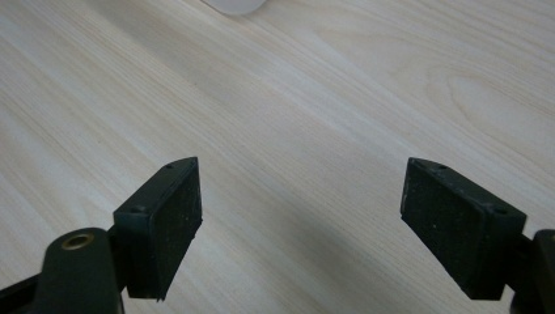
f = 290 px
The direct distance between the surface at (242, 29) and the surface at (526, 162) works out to 18.8 cm.
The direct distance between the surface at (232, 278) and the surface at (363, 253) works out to 6.9 cm.
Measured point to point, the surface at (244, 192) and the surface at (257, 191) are 0.7 cm apart.
